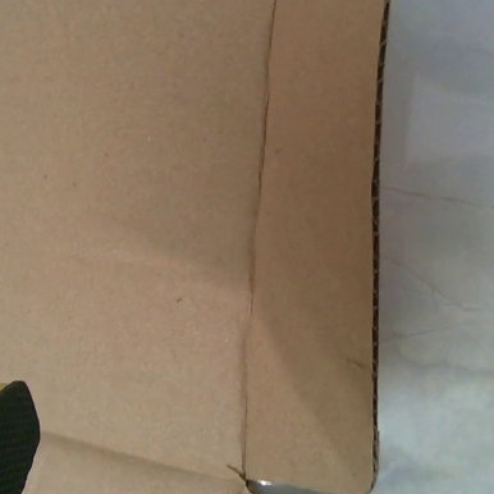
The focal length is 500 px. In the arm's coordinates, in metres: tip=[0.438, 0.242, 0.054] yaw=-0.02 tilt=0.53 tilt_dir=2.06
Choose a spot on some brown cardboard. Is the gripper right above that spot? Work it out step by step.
Brown cardboard: at (120, 99)
Going straight down, the gripper lands at: (320, 353)
Gap right in the picture ≈ -0.057 m
Gap up in the picture ≈ 0.070 m
Picture right, in the arm's axes = (cos(yaw), sin(yaw)) = (cos(-0.02), sin(-0.02)) = (1.000, -0.020)
Picture up, in the arm's axes = (-sin(yaw), cos(yaw)) = (0.020, 1.000)
Move = gap right × picture right + gap up × picture up = -0.057 × (1.000, -0.020) + 0.070 × (0.020, 1.000) = (-0.056, 0.071) m
New position = tip + move = (0.438, 0.242) + (-0.056, 0.071) = (0.382, 0.313) m
Distance to move = √((-0.056)² + 0.071²) = 0.090 m
Lined up (within 0.02 m)? 0.090 ≥ 0.02, so no
